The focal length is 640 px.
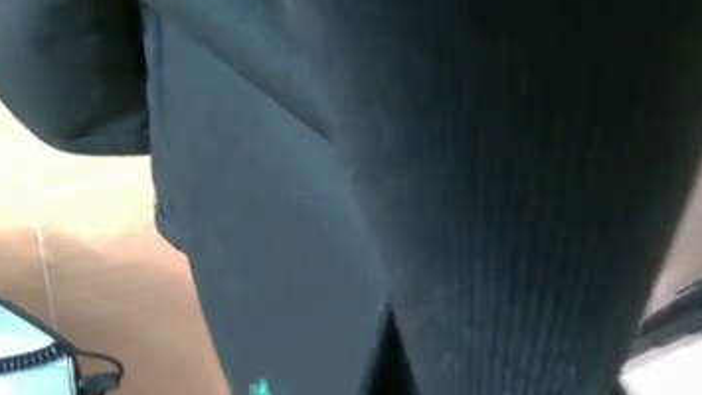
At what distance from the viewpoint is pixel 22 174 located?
4.122 ft

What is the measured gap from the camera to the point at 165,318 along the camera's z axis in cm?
117.4

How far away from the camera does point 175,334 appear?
1163 mm

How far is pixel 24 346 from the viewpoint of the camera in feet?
2.78

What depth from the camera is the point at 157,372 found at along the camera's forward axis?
44.28 inches

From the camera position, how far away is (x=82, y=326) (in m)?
1.14

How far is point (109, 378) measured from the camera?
2.886 feet

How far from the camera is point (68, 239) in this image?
1.21 meters

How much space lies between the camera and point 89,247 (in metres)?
1.21
